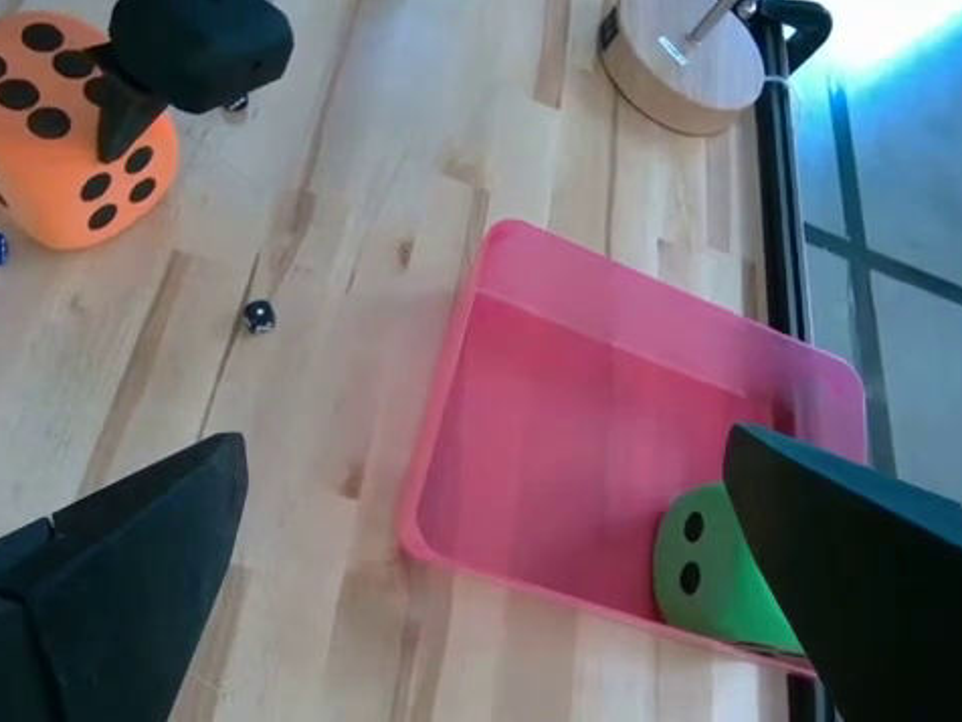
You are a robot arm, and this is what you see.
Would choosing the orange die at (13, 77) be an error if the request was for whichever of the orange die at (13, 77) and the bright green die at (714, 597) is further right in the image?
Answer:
yes
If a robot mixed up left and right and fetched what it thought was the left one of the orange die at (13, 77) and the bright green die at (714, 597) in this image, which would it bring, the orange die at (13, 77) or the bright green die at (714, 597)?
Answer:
the bright green die
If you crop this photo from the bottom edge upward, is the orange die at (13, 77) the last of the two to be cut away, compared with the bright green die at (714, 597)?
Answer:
yes
